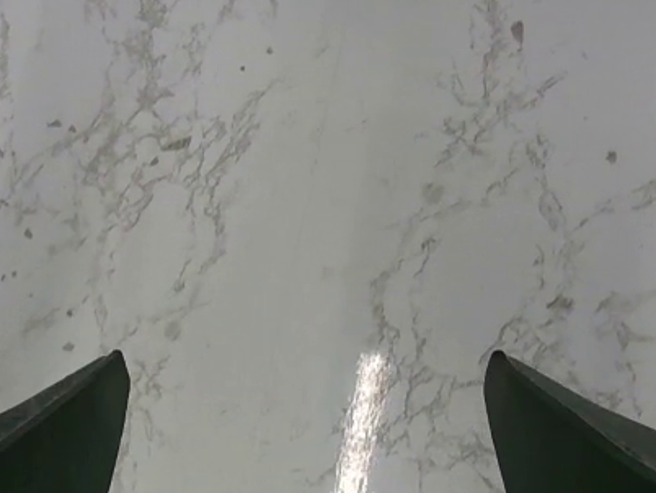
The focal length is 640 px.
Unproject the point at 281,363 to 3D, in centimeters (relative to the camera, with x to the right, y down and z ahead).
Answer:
(-2.9, 7.2, 39.0)

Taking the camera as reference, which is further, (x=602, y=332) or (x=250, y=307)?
(x=250, y=307)

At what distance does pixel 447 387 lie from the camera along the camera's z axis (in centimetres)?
34.9

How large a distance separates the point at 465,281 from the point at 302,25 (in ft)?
0.693

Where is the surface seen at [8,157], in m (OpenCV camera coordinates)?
(-0.266, -0.074, 0.528)

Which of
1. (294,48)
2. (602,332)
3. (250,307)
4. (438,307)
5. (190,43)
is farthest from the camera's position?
(190,43)

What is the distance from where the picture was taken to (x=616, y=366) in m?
0.320

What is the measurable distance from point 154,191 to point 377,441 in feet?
0.780

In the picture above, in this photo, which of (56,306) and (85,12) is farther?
(85,12)

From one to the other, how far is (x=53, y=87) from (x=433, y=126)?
326 mm

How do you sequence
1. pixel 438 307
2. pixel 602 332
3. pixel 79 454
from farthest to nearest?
pixel 438 307, pixel 602 332, pixel 79 454

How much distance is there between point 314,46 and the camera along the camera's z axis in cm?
43.4

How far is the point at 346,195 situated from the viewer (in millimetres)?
400

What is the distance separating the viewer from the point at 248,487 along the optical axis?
380 mm

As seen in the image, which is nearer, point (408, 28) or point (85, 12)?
point (408, 28)

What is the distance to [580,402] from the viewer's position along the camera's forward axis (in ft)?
0.360

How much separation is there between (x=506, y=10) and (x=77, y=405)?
35.5 cm

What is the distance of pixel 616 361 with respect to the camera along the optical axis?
32.1 centimetres

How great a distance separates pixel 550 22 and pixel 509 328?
0.178m

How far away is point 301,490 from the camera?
0.367m

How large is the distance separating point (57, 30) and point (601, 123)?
43.5 centimetres

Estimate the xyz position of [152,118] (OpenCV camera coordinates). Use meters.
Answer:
(-0.130, -0.095, 0.476)

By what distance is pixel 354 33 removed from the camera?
42.5 cm
